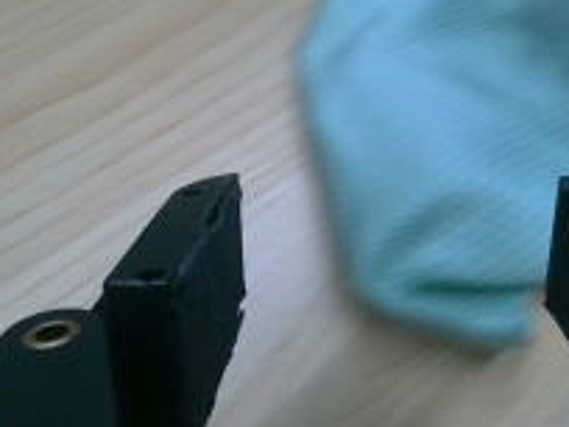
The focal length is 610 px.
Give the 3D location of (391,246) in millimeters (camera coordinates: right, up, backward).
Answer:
(26, -8, -144)

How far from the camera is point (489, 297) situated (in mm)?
142

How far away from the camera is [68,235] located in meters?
0.15

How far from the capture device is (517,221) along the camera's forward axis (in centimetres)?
15.2

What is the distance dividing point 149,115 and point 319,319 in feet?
0.25

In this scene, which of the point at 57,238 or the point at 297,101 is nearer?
the point at 57,238

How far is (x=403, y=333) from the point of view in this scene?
0.14 meters

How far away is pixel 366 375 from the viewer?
13.2 cm

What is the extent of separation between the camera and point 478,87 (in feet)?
0.59

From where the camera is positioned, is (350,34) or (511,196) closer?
(511,196)

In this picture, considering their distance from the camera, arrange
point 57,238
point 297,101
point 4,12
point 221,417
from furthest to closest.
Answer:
point 4,12
point 297,101
point 57,238
point 221,417

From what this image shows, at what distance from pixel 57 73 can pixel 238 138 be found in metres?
0.06

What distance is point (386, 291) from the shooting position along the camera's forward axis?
0.14 m

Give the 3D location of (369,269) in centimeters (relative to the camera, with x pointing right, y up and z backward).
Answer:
(2.0, -1.3, -14.1)

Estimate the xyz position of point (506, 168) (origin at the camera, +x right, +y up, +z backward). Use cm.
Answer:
(6.1, 1.2, -16.2)

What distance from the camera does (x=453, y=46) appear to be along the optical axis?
18.8 cm

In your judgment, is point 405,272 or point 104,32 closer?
point 405,272

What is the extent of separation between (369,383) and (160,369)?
71 millimetres

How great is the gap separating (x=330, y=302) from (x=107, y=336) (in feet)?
0.26

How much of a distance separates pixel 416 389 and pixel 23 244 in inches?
3.85

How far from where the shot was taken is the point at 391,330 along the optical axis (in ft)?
0.45

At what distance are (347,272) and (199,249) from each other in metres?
0.07

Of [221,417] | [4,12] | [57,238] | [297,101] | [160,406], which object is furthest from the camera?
[4,12]
